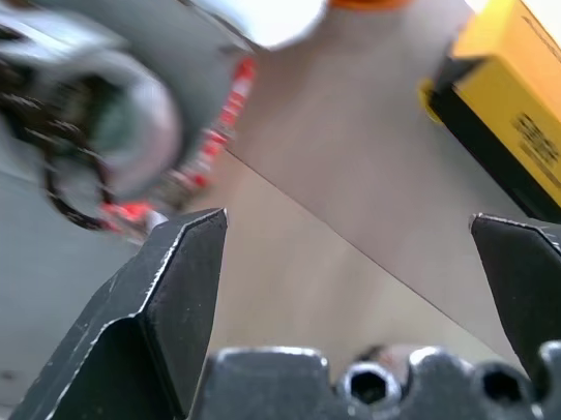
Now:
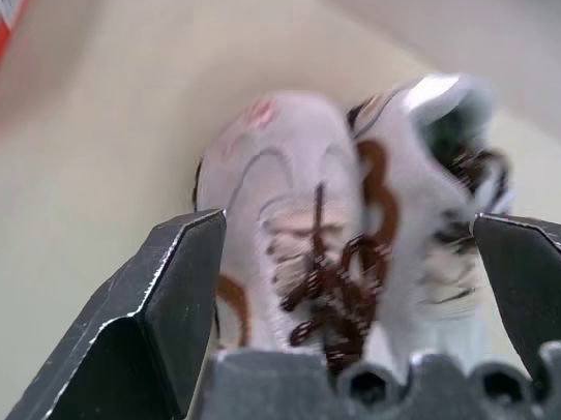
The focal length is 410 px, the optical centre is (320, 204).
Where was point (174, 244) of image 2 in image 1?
on the gripper
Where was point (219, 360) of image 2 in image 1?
on the gripper
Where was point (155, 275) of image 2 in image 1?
on the gripper
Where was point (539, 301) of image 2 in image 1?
on the gripper
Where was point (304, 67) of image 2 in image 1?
hidden
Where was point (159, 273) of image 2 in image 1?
on the gripper
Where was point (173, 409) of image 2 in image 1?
on the gripper
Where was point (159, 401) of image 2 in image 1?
on the gripper
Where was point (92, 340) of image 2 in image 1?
on the gripper
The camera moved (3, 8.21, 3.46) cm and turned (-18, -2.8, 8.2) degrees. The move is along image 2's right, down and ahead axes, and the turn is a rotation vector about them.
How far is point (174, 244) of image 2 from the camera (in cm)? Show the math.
Match in image 1: it moves with the camera, so can't triangulate
Estimated depth ~ 7.3 cm
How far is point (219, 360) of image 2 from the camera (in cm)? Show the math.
Match in image 1: it moves with the camera, so can't triangulate
Estimated depth ~ 5.3 cm
